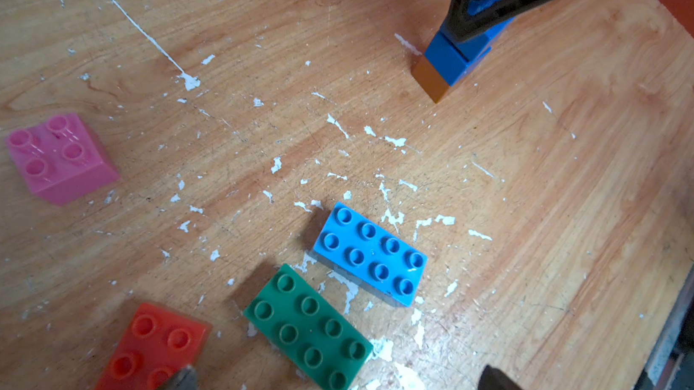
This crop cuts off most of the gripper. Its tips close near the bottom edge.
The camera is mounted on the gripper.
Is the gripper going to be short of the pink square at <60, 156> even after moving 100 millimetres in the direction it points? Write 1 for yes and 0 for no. 0
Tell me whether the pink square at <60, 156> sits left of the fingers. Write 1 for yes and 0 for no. 1
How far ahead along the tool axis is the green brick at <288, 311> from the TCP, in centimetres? 4.9 centimetres
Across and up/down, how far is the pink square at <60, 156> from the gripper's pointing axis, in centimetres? 13.5 centimetres left, 5.2 centimetres up
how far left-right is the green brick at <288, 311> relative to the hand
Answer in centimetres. 2.3 centimetres left
